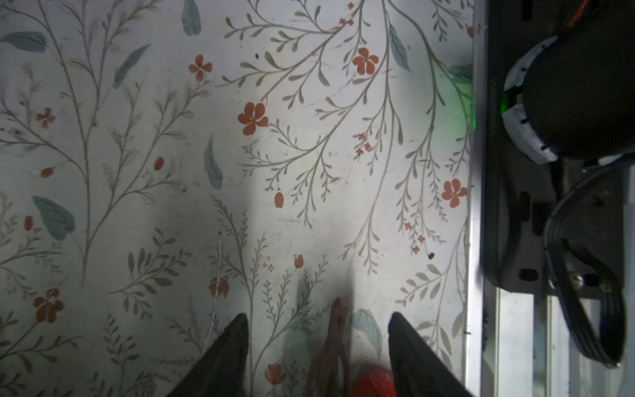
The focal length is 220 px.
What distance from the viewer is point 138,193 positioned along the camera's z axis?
0.138m

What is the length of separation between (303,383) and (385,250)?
87mm

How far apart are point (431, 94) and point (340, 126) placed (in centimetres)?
6.0

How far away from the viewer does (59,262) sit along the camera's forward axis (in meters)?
0.136

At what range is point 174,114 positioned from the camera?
140 mm

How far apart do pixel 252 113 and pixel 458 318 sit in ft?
0.554

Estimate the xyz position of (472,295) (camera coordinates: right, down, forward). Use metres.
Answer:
(0.091, 0.053, 0.131)

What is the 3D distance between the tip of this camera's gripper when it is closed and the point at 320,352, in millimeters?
49

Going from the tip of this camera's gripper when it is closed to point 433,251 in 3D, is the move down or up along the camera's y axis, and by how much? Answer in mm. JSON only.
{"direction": "up", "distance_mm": 21}

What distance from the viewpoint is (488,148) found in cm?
13.3

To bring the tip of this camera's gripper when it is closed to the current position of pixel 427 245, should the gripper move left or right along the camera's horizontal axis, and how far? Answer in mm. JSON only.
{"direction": "right", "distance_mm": 66}

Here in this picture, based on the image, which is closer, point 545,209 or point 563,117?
point 563,117

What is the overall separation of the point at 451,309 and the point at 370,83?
5.34 inches

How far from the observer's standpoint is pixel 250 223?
0.444 ft

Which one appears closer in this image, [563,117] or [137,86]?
[563,117]

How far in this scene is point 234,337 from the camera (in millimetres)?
78

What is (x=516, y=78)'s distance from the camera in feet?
0.399

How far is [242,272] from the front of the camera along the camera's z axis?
0.134 m

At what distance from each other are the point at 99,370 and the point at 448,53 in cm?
27.8

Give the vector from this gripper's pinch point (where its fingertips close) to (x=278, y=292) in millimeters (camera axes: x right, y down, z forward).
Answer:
(-23, 1, 38)

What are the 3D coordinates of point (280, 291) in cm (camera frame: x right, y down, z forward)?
(-2.2, 5.2, 13.2)

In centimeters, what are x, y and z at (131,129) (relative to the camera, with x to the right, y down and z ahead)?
(-11.8, -4.1, 14.0)

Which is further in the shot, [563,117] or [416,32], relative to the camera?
[416,32]

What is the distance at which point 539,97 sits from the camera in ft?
0.362
